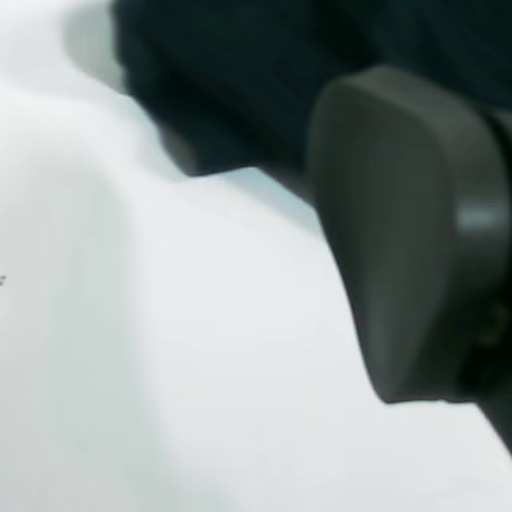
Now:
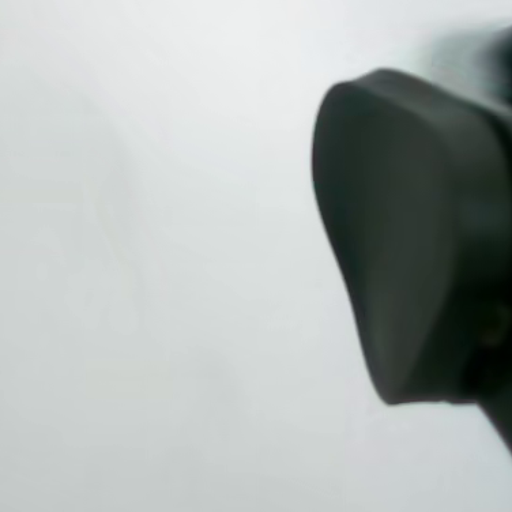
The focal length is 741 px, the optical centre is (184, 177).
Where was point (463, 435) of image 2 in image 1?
[21, 386]
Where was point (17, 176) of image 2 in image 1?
out of view
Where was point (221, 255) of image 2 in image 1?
out of view
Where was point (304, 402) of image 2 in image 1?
out of view
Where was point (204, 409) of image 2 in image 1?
out of view
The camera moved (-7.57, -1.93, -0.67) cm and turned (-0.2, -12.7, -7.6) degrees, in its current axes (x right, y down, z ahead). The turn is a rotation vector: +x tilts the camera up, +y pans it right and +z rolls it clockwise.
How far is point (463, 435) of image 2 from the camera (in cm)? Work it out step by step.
Match in image 1: (21, 386)
Lens distortion: small
Without the rotation = (21, 386) rotated by (0.2, 12.7, 7.6) degrees = (162, 366)
Shift in x = 162 - 463 = -301 px
Pixels from centre = 162 - 184 = -22 px
Depth = (focal length * move right - pixels from centre * move ahead) / shift = (741 * (-7.57) - (-22) * (-0.67)) / (-301) = (-5609.37 - 14.74) / (-301) = -5624.11 / (-301) = 18.7 cm
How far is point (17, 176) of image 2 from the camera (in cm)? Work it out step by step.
Match in image 1: out of view, so can't triangulate
Estimated depth: about 21.8 cm
